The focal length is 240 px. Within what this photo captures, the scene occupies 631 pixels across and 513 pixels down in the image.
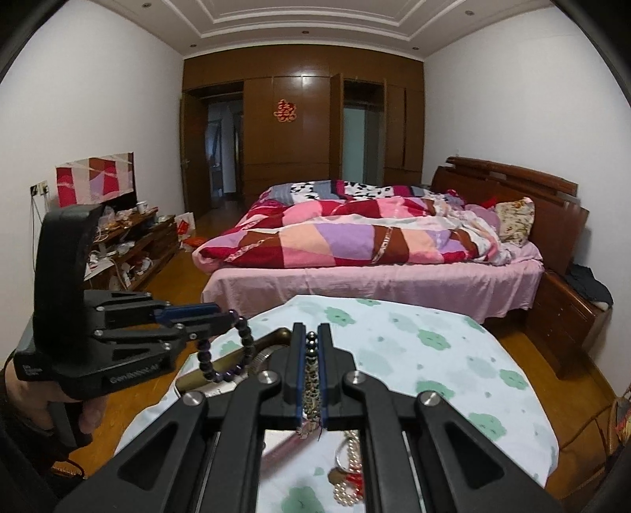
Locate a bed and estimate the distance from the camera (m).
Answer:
(375, 244), 1.021 m

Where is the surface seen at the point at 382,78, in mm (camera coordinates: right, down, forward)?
(1060, -2725, 2537)

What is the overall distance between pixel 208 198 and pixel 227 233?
324.6cm

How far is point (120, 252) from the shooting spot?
1349 millimetres

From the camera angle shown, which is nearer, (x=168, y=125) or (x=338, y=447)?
(x=338, y=447)

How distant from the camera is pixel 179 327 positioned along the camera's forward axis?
6.04 inches

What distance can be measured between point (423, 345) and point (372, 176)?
141.83 inches

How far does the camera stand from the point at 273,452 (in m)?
0.20

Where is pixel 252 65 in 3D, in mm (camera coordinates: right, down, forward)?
(-775, -2823, 2387)

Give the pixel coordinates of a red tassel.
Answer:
(357, 480)

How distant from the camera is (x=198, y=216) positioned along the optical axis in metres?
3.53

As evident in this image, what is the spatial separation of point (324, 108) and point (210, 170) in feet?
7.91

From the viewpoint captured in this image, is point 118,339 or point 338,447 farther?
point 338,447

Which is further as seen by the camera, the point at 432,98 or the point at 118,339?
the point at 432,98

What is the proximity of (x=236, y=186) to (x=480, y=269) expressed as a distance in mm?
4668

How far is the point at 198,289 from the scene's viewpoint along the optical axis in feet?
5.60

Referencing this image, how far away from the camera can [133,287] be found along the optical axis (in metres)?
1.47

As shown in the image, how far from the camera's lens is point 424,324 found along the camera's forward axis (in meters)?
0.44

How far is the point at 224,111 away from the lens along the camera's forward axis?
3629 millimetres

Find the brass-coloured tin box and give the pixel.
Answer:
[237, 355]
